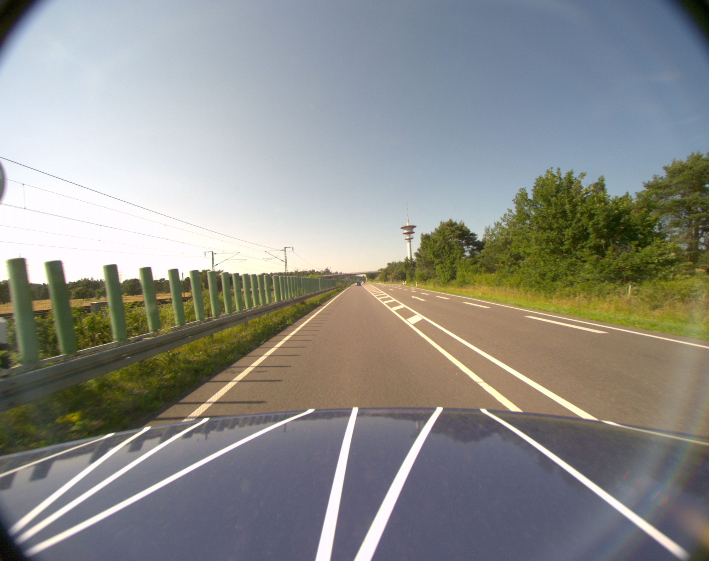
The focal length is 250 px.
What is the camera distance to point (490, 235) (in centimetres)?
4246

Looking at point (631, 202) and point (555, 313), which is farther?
point (631, 202)

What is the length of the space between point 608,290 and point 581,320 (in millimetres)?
4357

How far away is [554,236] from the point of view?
574 inches

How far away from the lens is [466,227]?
218 feet

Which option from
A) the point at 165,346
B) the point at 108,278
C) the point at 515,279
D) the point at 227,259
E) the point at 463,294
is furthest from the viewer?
the point at 227,259

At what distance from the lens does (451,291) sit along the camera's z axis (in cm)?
2984

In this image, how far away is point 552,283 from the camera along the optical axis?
1570 cm

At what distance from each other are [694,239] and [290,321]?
54952 millimetres

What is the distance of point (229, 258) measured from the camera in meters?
45.0

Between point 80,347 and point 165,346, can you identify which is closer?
point 165,346

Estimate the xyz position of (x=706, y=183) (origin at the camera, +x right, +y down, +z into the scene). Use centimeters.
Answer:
(4393, -1241, 3117)

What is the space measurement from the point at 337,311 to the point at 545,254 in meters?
13.1

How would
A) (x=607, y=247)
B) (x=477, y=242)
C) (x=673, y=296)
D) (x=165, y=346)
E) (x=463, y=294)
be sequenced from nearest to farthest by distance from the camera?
1. (x=165, y=346)
2. (x=673, y=296)
3. (x=607, y=247)
4. (x=463, y=294)
5. (x=477, y=242)

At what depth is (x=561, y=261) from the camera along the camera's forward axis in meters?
14.7

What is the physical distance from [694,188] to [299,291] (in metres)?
53.7

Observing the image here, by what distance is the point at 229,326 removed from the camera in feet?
21.8

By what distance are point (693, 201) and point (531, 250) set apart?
112 ft

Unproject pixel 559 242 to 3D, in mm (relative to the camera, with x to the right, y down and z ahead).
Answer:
(12196, -2435, 14933)

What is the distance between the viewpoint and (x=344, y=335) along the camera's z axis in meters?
7.67

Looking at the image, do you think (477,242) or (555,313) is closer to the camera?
(555,313)

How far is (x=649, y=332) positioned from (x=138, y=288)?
39.9 ft

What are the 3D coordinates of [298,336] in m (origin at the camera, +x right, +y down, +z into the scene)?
(-1.77, 1.63, 7.64)
